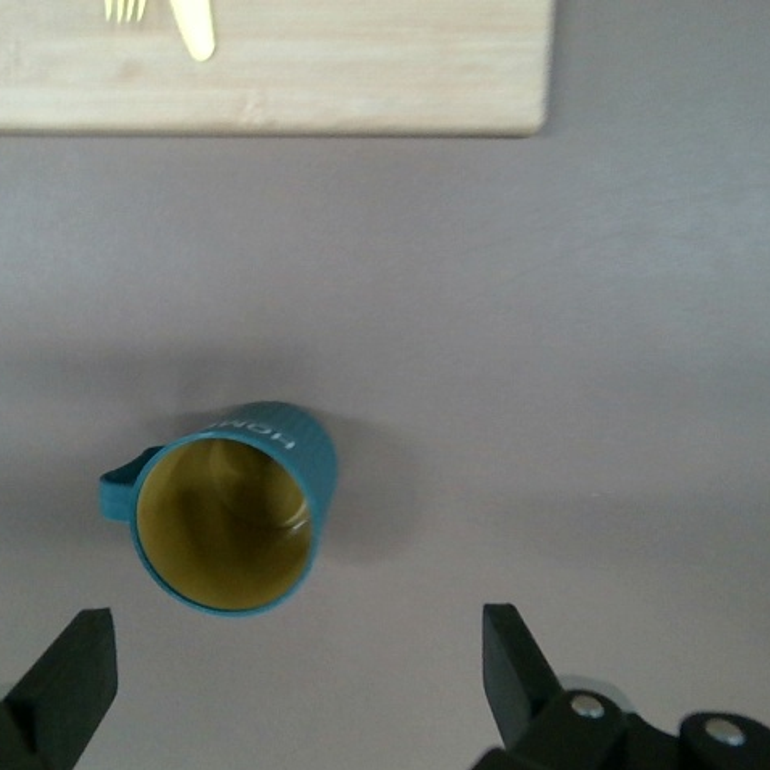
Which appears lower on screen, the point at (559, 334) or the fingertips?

The fingertips.

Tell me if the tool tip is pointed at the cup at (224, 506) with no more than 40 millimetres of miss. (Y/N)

N.

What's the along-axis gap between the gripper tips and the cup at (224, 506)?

About 0.192 metres.

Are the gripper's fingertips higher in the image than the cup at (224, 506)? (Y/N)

N.

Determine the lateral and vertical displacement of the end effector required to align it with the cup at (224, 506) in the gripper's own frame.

Left: 0.054 metres, down: 0.030 metres.

